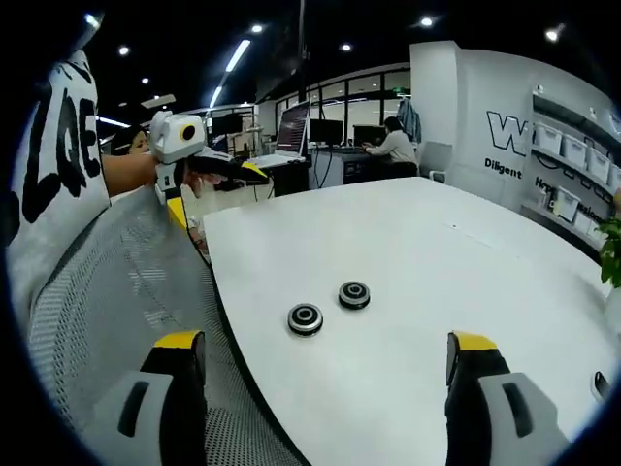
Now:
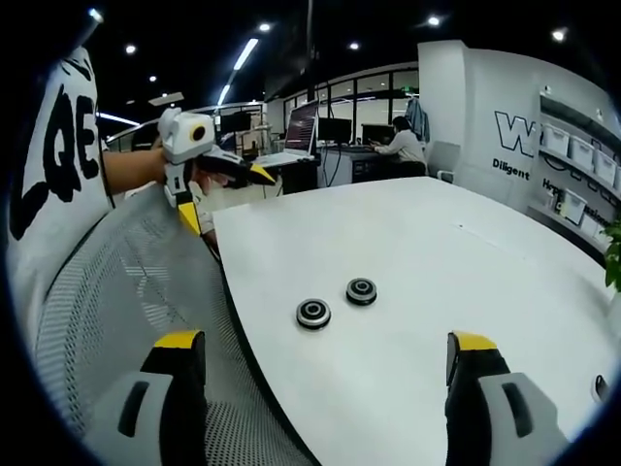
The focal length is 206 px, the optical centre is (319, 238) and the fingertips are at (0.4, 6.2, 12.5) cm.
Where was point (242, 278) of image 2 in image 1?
[233, 280]
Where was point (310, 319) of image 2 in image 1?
[301, 325]
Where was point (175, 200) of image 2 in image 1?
[164, 197]
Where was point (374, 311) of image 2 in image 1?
[367, 314]
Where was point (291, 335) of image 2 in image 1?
[283, 340]
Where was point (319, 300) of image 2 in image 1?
[311, 305]
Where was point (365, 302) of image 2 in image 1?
[358, 306]
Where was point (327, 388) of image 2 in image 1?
[321, 394]
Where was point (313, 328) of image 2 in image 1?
[305, 333]
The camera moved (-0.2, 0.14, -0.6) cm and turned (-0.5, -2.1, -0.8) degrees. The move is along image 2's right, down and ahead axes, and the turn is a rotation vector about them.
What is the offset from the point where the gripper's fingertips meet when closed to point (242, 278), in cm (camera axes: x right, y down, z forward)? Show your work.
Match in image 1: (233, 280)
Lens distortion: small
Corrected for the turn = (233, 280) rotated by (0.5, 2.1, 0.8) degrees = (241, 276)
Shift in y = 276 - 278 = -2 px, too small to triangulate
Depth: about 32.5 cm
Right of the camera: about -13.0 cm
Down from the camera: about 6.6 cm
Offset = (right, down, depth) - fingertips = (-13.0, 6.6, 32.5) - (0.4, 6.2, 12.5) = (-13.4, 0.4, 20.0) cm
Between the fingers? no
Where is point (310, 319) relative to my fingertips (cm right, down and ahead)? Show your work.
Match in image 1: (301, 325)
Lens distortion: small
Corrected for the turn = (301, 325) rotated by (0.5, 2.1, 0.8) degrees = (307, 322)
Shift in x = 307 - 310 = -3 px, too small to triangulate
Depth: about 23.3 cm
Right of the camera: about -1.1 cm
Down from the camera: about 9.7 cm
Offset = (right, down, depth) - fingertips = (-1.1, 9.7, 23.3) - (0.4, 6.2, 12.5) = (-1.5, 3.5, 10.8) cm
Between the fingers? no
